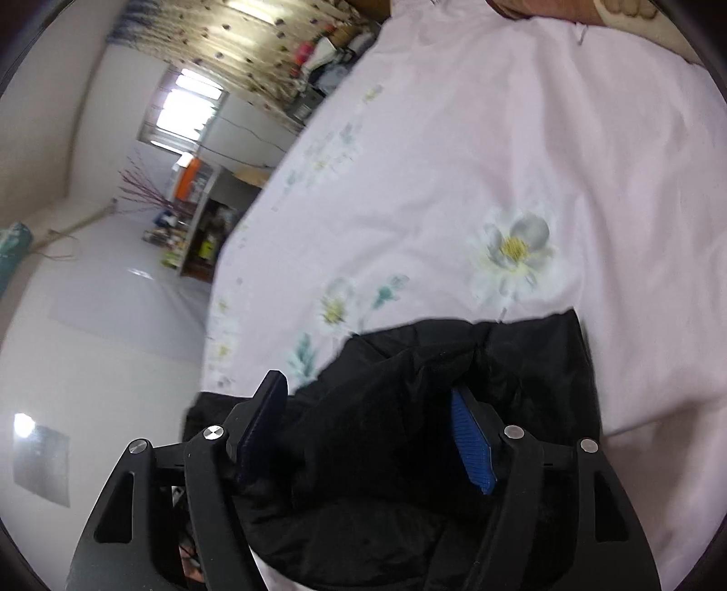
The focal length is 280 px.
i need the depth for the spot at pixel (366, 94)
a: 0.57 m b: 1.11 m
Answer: a
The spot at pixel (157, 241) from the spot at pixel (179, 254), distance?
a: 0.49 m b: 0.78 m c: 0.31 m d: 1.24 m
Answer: c
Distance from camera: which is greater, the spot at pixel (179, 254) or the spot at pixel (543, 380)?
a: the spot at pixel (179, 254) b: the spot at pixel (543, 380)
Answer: a
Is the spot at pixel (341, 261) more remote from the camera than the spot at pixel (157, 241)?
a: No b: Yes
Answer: a
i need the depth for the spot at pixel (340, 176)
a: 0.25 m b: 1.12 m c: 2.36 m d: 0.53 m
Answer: d
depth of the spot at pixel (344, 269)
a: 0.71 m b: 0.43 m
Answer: b
